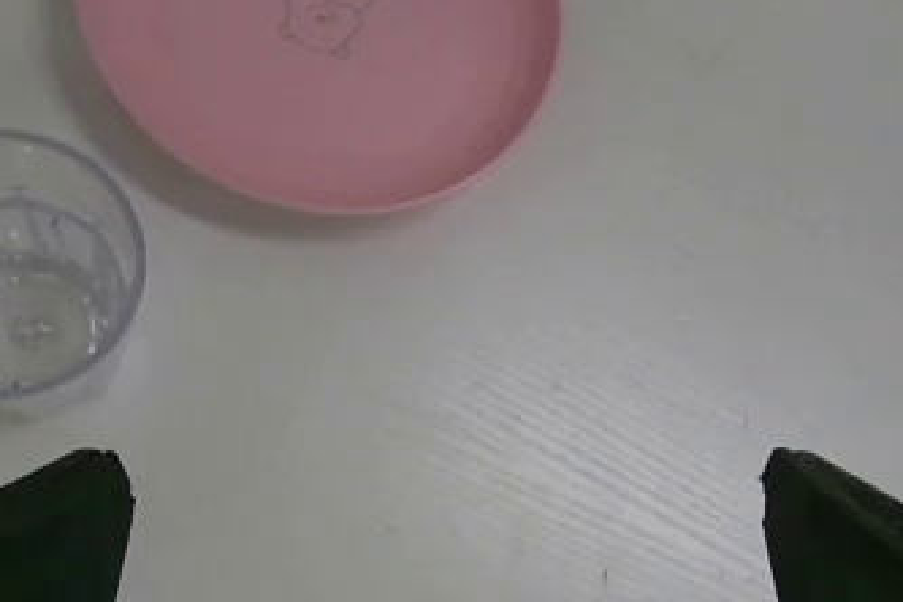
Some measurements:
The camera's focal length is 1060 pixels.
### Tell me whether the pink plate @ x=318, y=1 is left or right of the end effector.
left

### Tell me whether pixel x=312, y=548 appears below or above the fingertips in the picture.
below

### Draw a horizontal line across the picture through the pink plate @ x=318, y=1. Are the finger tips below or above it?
below

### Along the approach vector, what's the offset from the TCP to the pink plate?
0.322 metres

